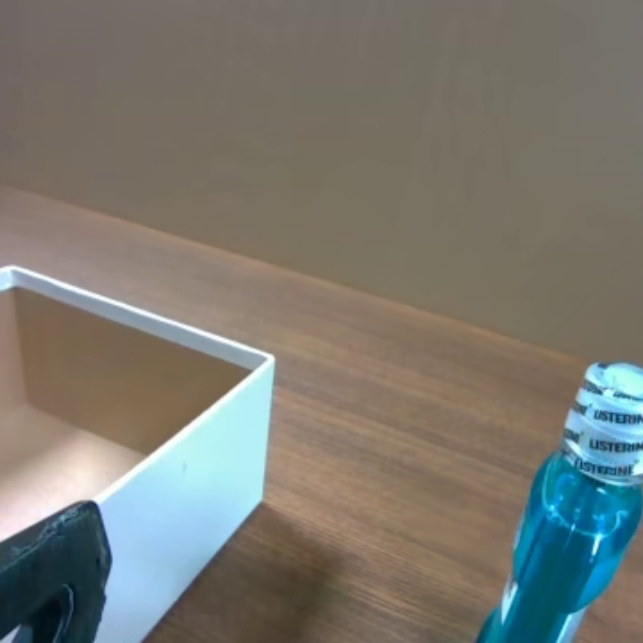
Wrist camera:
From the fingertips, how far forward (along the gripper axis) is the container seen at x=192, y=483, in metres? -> Close to 0.131 metres.
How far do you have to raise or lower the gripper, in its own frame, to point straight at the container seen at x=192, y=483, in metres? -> The gripper should go 0.102 metres down.
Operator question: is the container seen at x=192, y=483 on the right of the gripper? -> No
